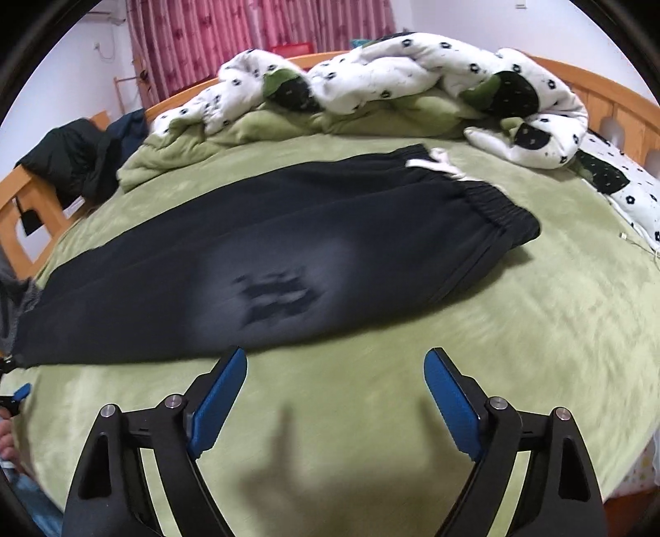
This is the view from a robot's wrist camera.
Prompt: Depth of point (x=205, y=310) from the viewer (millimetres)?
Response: 199 millimetres

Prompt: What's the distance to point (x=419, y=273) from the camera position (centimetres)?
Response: 20.3 centimetres

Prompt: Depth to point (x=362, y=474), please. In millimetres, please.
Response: 124 millimetres

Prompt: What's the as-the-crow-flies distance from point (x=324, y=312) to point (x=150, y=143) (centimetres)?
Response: 87.6 centimetres

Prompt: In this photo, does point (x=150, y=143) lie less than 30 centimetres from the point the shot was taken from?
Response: No

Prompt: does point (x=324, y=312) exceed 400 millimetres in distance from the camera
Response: No

